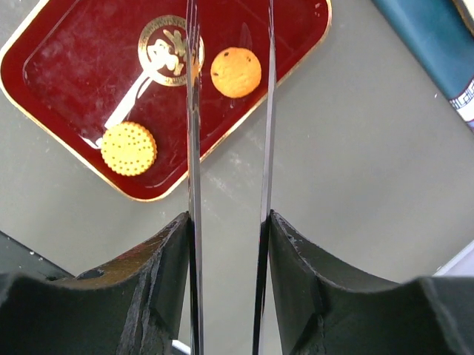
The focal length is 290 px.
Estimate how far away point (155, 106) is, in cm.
25.8
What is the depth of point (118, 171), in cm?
26.1
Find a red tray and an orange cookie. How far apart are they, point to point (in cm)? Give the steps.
Red tray: pixel (71, 69), depth: about 24.2 cm
Orange cookie: pixel (235, 68), depth: about 24.8 cm
Gap in the image plane: about 13.9 cm
Depth gap = 24.8 - 24.2 = 0.6 cm
Distance = sqrt(gap in the image plane^2 + depth gap^2) = sqrt(13.9^2 + 0.6^2) = 13.9 cm
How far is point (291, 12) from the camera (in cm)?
24.5
